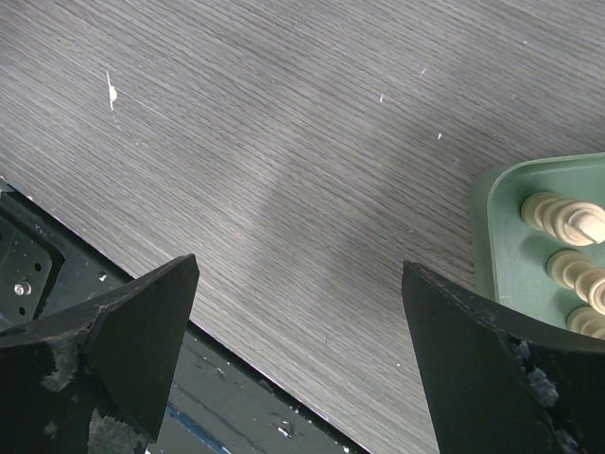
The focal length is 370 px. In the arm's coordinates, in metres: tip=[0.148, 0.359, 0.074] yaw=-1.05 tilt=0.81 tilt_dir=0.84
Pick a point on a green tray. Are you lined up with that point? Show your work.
Green tray: pixel (511, 253)
Going straight down, the gripper lands at: (332, 247)
Error right in the image ≈ 0.089 m
Error up in the image ≈ 0.003 m
Image right, in the arm's axes = (cos(yaw), sin(yaw)) = (cos(-1.05), sin(-1.05)) = (0.498, -0.867)
Image up, in the arm's axes = (-sin(yaw), cos(yaw)) = (0.867, 0.498)
Move = error right × image right + error up × image up = 0.089 × (0.498, -0.867) + 0.003 × (0.867, 0.498) = (0.047, -0.076) m
Target = tip + move = (0.148, 0.359) + (0.047, -0.076) = (0.195, 0.283) m
Distance to move = √(0.047² + (-0.076)²) = 0.089 m
Lined up (within 0.02 m)? 0.089 ≥ 0.02, so no
